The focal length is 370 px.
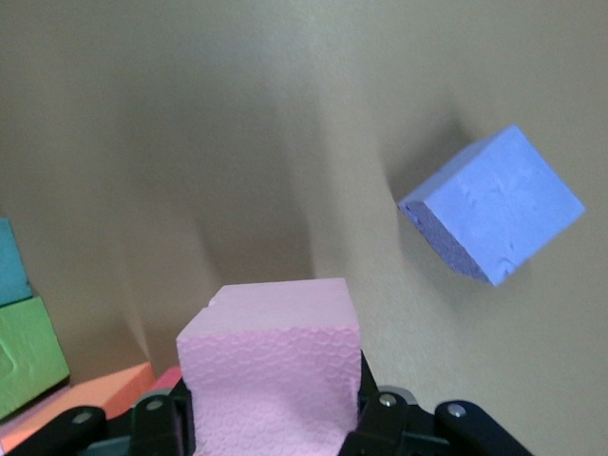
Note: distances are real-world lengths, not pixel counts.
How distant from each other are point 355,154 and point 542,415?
0.223m

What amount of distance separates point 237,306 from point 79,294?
18.0cm

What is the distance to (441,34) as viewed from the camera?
0.815ft

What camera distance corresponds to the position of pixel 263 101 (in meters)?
0.253

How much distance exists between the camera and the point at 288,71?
252mm

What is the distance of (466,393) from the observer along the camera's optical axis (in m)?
0.255

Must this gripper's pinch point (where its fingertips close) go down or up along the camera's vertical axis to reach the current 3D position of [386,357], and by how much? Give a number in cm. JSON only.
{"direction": "down", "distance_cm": 3.0}

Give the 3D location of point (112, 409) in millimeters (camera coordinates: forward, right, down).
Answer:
(209, -111, 104)

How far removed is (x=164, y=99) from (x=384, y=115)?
0.153 metres

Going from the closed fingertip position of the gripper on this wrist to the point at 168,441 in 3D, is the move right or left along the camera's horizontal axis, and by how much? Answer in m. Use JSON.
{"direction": "left", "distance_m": 0.023}

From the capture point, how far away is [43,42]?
0.257m

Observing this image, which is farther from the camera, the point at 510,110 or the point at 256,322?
the point at 510,110

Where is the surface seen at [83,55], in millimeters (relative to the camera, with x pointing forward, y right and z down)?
(257, -157, -123)

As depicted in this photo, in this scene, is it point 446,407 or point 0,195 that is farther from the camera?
point 0,195

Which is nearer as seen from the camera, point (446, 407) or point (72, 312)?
point (446, 407)

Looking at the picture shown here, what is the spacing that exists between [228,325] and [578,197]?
0.253m

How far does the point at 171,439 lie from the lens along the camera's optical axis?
9.0cm

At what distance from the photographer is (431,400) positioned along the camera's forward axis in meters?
0.255

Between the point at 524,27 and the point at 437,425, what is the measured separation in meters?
0.264

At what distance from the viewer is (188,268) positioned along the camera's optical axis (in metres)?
0.258

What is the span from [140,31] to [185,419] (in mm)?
254

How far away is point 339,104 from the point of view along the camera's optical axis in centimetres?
25.1

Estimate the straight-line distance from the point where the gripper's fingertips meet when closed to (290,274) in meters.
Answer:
0.096

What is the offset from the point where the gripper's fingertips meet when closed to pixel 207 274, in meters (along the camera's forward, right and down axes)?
(0.094, -0.058, -0.028)

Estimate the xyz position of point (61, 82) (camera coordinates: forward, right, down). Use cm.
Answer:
(25.8, -17.3, -10.4)
